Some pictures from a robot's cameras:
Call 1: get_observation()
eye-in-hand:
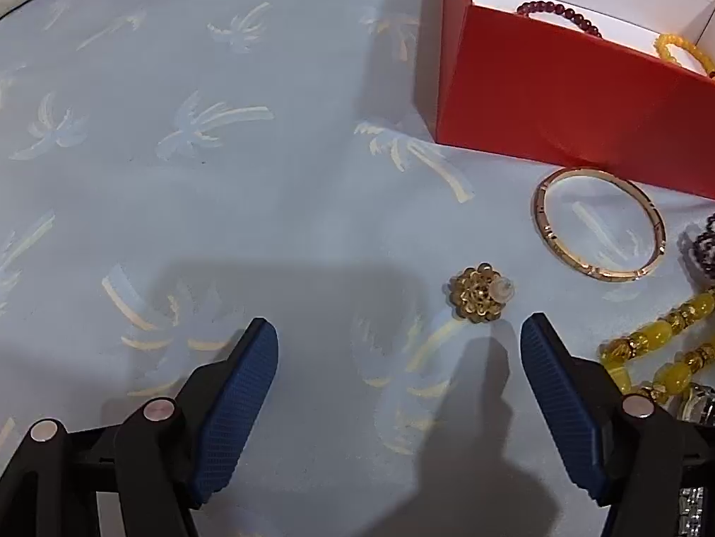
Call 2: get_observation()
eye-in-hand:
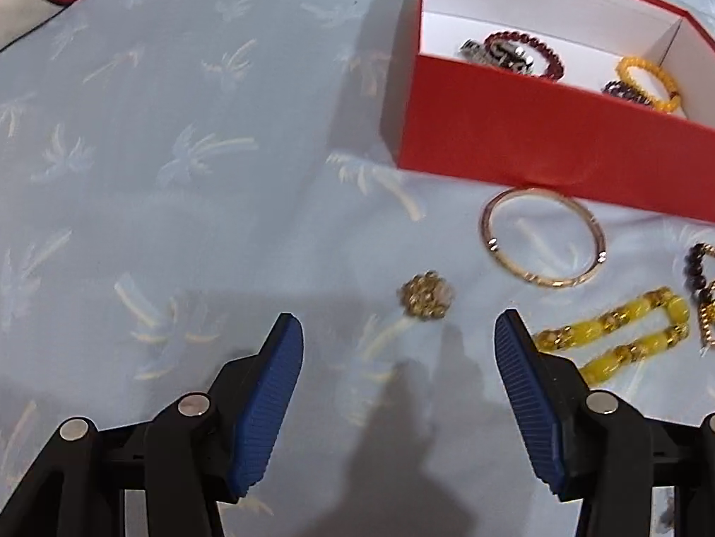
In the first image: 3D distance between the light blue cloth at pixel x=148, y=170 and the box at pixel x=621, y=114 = 19 centimeters
